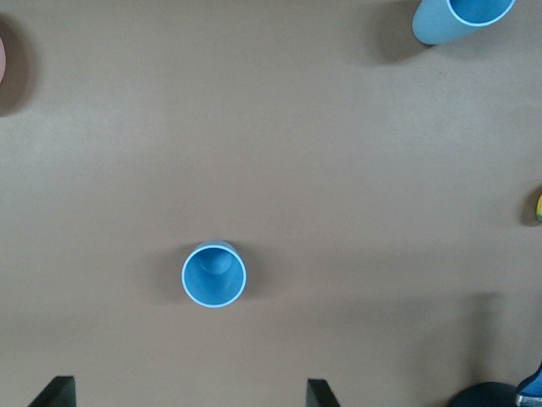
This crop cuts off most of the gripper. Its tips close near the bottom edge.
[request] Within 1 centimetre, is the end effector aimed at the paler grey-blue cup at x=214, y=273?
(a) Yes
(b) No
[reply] b
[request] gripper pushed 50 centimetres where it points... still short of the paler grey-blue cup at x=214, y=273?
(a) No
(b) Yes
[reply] a
